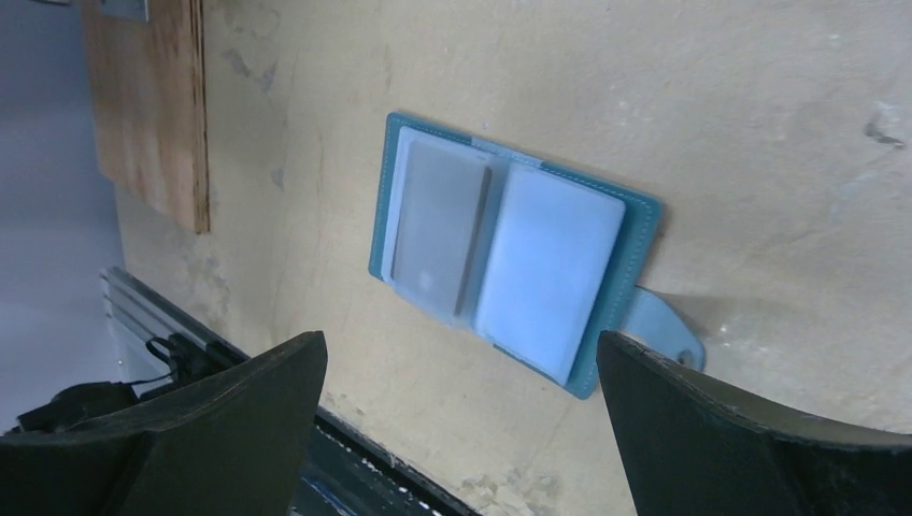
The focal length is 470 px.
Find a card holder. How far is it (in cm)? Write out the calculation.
Location: (511, 242)
Opposite edges: (469, 328), (528, 156)
Apparent size = √((528 - 469)² + (328 - 156)²) = 182 px
True size ≈ 9.8 cm
Distance from the camera = focal length × true size / apparent size = 470 × 9.8 / 182 = 25.3 cm
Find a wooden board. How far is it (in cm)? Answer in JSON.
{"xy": [143, 56], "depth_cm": 41.1}
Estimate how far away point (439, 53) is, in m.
0.24
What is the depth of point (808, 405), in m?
0.18
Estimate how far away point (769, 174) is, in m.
0.17
